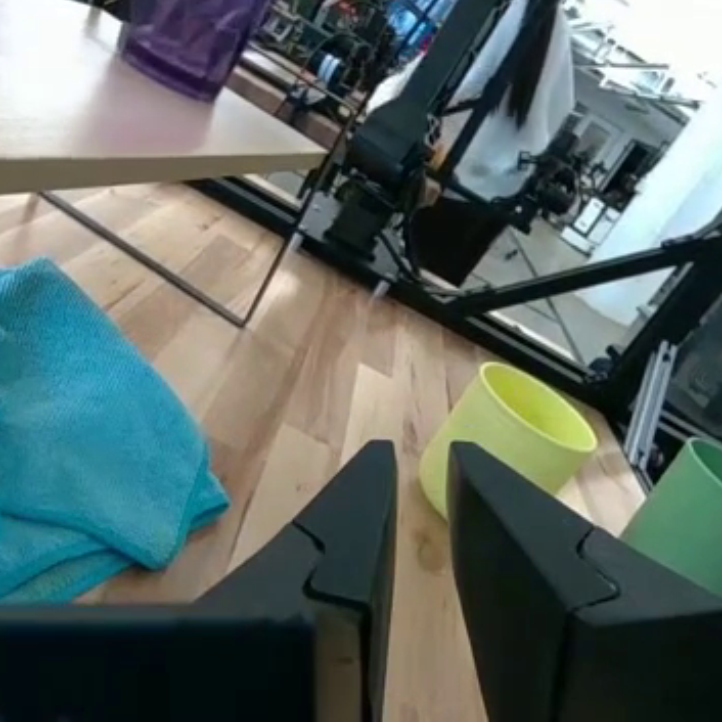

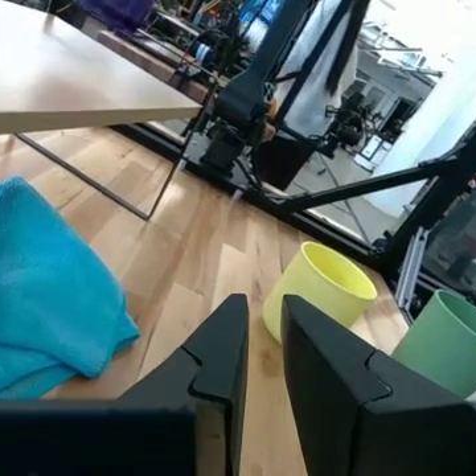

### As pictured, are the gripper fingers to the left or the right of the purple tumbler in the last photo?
right

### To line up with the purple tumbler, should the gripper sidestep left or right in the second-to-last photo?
left

